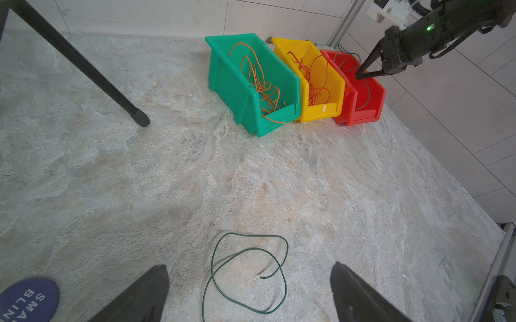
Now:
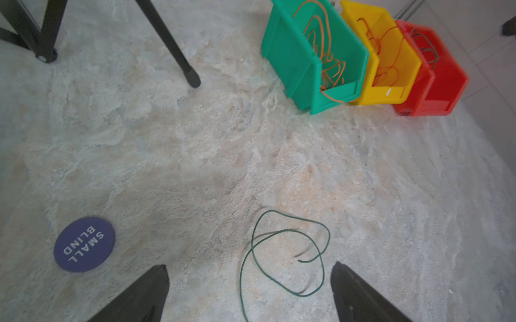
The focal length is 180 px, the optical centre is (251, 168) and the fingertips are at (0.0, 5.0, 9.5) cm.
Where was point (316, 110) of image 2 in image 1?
[263, 132]
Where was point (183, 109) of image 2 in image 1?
[133, 148]
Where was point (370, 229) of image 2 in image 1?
[326, 233]
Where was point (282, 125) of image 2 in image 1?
[234, 150]
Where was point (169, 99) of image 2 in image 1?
[118, 141]
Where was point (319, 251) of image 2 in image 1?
[279, 264]
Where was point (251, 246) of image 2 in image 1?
[211, 273]
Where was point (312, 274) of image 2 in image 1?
[276, 288]
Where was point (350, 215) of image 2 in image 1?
[307, 222]
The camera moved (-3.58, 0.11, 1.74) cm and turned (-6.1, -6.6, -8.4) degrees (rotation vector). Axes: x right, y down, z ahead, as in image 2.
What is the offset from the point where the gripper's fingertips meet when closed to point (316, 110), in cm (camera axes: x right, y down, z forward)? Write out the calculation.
Same point in image 1: (263, 132)
Lens distortion: small
Without the rotation = (263, 132) rotated by (6.1, 6.6, 8.4) degrees = (291, 115)
Shift in x = 291 - 316 = -25 px
Pixels from centre = 291 - 251 = 40 px
Depth = (focal length * move right - pixels from centre * move ahead) / shift = (180 * (-3.58) - 40 * 1.74) / (-25) = (-644.4 - 69.6) / (-25) = -714 / (-25) = 28.6 cm
Right of the camera ≈ 10.5 cm
Down from the camera ≈ -8.7 cm
From the fingertips = (right, down, depth) - fingertips = (10.5, -8.7, 28.6) - (0.0, 5.0, 9.5) = (10.5, -13.7, 19.1) cm
Between the fingers? no
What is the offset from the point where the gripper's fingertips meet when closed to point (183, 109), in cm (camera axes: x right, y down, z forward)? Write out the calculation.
Same point in image 1: (133, 148)
Lens distortion: small
Without the rotation = (133, 148) rotated by (6.1, 6.6, 8.4) degrees = (164, 115)
Shift in x = 164 - 183 = -19 px
Pixels from centre = 164 - 251 = -87 px
Depth = (focal length * move right - pixels from centre * move ahead) / shift = (180 * (-3.58) - (-87) * 1.74) / (-19) = (-644.4 - (-151.38)) / (-19) = -493.02 / (-19) = 25.9 cm
Right of the camera ≈ -9.7 cm
Down from the camera ≈ -8.1 cm
From the fingertips = (right, down, depth) - fingertips = (-9.7, -8.1, 25.9) - (0.0, 5.0, 9.5) = (-9.7, -13.1, 16.4) cm
Between the fingers? no
